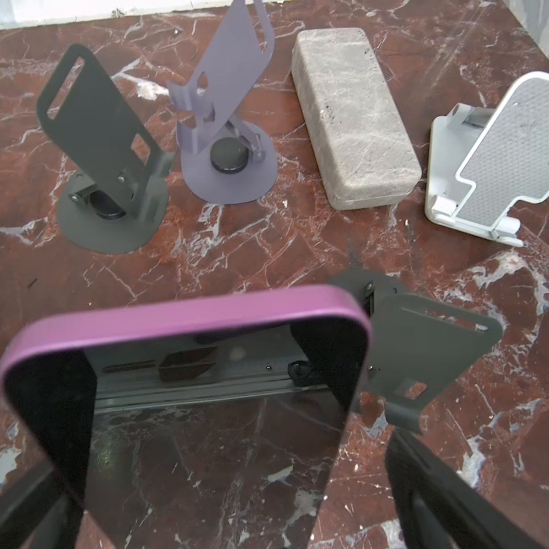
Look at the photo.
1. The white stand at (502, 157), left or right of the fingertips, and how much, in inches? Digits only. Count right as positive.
+7.2
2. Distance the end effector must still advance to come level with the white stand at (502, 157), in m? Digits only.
0.161
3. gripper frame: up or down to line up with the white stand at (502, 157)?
up
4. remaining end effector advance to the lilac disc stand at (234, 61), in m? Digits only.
0.154
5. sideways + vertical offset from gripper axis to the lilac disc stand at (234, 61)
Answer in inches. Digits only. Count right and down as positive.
[-0.1, -4.3]
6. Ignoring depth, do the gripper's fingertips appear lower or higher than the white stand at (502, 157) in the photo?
lower
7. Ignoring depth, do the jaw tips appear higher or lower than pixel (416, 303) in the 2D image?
lower
